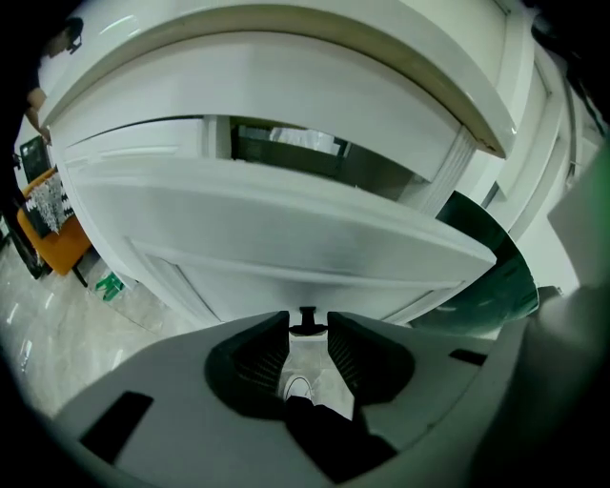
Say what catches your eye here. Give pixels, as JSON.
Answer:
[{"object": "white drawer", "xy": [286, 234]}, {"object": "small black knob", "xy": [307, 319]}]

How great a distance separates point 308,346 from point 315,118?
62.3 centimetres

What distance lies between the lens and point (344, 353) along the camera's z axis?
0.07m

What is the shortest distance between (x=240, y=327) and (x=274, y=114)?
17.3 cm

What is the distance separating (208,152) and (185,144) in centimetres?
2.9

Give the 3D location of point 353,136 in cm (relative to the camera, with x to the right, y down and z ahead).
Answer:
(4.9, -10.7, 12.2)

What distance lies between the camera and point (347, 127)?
116mm

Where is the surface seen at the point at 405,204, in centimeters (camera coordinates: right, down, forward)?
(15.5, -5.8, 18.9)

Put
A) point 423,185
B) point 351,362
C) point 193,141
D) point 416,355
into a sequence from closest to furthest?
point 416,355, point 351,362, point 193,141, point 423,185

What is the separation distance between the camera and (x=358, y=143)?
0.412 ft

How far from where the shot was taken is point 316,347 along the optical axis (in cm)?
46.7

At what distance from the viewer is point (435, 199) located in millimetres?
148

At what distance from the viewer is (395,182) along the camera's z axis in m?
0.20

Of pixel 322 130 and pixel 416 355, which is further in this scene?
pixel 322 130

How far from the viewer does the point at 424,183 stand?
6.01 inches

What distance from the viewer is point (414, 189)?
0.557ft

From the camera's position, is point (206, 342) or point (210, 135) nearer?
point (206, 342)

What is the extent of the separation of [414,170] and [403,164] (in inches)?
0.70
